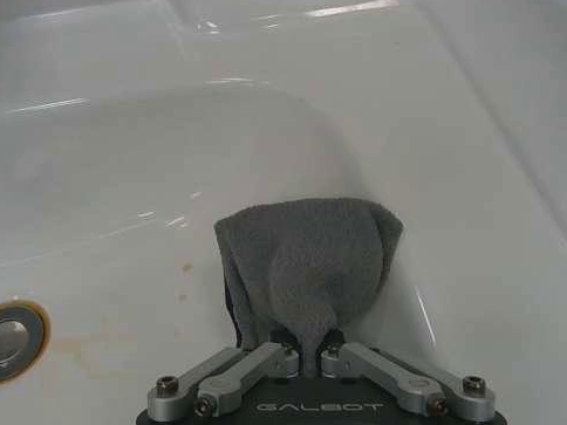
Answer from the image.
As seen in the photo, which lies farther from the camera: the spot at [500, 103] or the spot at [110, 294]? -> That's the spot at [110, 294].
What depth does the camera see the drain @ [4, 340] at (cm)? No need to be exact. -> It's about 33 centimetres away.
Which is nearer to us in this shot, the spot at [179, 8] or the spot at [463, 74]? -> The spot at [463, 74], by the look of it.
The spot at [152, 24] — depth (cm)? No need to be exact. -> Its depth is about 33 centimetres.
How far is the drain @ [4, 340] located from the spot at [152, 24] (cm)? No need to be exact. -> Around 26 centimetres, point to point.
